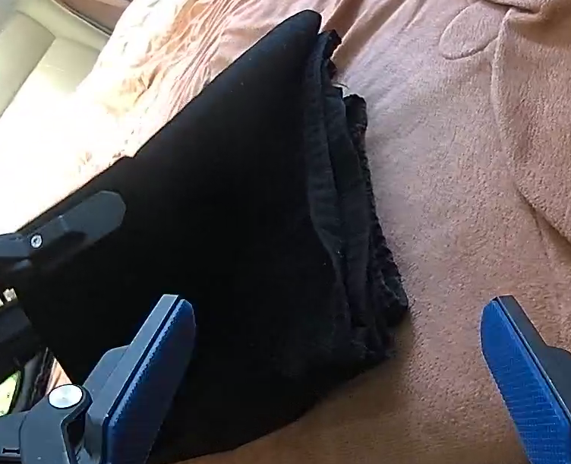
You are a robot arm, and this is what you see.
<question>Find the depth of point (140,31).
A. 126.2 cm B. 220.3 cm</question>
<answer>A</answer>
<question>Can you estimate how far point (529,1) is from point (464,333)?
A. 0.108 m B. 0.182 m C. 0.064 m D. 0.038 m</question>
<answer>B</answer>
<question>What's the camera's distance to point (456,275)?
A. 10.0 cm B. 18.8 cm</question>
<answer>B</answer>
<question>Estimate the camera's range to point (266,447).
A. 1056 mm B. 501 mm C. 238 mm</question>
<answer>C</answer>
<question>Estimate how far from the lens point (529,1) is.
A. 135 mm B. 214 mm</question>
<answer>B</answer>
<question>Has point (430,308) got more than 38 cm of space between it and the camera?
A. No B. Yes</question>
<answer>A</answer>
